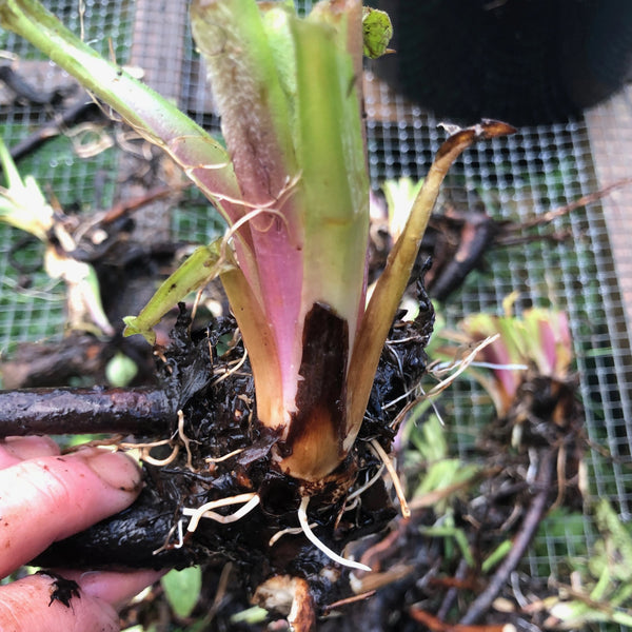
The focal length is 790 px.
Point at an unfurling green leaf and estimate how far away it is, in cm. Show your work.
Position in the image: (179, 288)
Edge pixels: (124, 335), (226, 249)
Span in the image = √((226 - 124)² + (335 - 249)²) = 133 px
Real span ≈ 2.5 cm
Distance = focal length × real span / span in the image = 790 × 2.5 / 133 = 14.8 cm
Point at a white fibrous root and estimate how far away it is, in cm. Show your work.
Position in the image: (321, 545)
Edge pixels: (298, 508), (369, 571)
Span in the image = √((369 - 298)² + (571 - 508)²) = 95 px
Real span ≈ 2.0 cm
Distance = focal length × real span / span in the image = 790 × 2.0 / 95 = 16.6 cm
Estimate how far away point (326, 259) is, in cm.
14.5
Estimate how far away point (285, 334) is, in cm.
15.8
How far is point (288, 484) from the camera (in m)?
0.164
